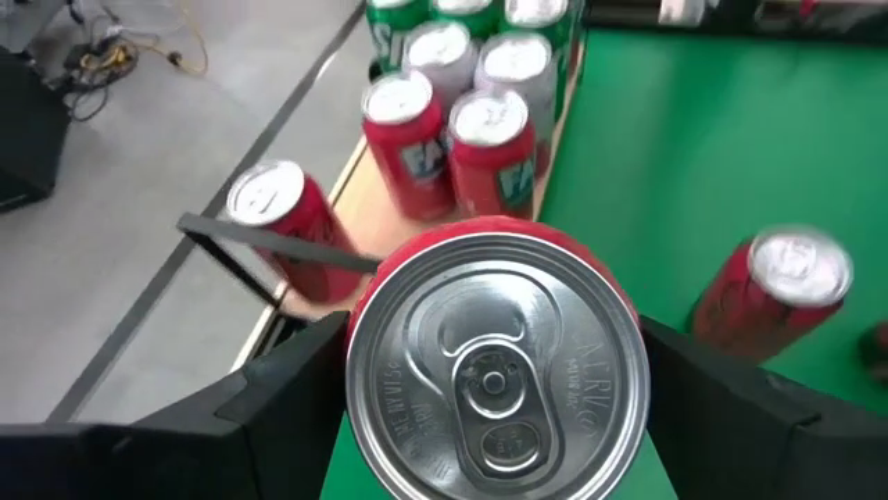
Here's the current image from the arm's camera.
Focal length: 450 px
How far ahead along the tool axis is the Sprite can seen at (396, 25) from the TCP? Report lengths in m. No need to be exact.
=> 0.36 meters
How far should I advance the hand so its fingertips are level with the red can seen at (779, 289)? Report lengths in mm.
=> 147 millimeters
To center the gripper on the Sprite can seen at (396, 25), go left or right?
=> Left
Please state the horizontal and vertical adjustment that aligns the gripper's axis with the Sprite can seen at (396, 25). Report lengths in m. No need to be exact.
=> Left: 0.06 meters, then up: 0.11 meters
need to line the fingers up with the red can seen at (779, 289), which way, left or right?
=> Right
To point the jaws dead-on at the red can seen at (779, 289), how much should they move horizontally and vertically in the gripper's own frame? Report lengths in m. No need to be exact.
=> Right: 0.19 meters, then down: 0.06 meters
